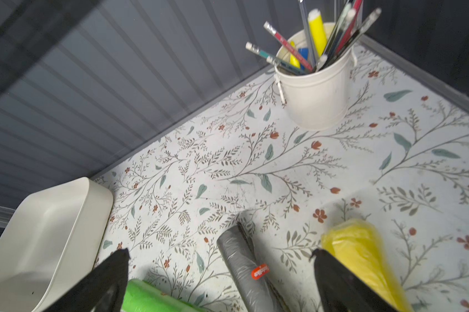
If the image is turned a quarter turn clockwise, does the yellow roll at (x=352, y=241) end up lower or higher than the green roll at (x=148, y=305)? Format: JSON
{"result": "lower"}
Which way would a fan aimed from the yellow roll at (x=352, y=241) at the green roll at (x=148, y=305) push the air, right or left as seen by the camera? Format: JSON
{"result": "left"}
